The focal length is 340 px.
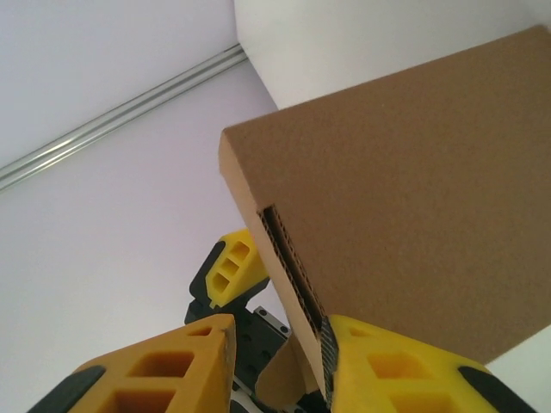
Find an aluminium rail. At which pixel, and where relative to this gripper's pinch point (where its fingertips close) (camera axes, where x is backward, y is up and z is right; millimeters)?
(120, 120), offset (-597, 212, -324)

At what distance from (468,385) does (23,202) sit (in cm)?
83.1

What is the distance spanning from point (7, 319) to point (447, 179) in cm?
84.4

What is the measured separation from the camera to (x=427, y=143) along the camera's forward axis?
4.72 inches

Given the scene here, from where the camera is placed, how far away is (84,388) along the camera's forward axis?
5.8 centimetres

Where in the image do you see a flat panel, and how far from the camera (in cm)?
(413,198), 11.6 cm

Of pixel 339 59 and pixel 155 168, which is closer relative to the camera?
pixel 339 59

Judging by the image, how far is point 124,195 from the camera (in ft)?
2.29

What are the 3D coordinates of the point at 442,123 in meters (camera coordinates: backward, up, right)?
(-0.122, 0.030, 0.061)

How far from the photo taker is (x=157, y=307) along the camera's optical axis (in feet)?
2.28

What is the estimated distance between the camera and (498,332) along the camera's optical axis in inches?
4.50

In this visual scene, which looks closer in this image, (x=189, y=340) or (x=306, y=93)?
(x=189, y=340)

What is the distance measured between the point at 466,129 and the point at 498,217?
0.112ft

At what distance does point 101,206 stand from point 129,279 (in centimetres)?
16.3

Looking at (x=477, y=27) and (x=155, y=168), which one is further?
(x=155, y=168)

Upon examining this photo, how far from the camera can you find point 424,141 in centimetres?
12.0

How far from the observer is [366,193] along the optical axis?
11.2 cm

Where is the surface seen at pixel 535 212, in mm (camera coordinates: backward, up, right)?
(-125, -2, 97)

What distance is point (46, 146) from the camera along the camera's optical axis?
0.67m
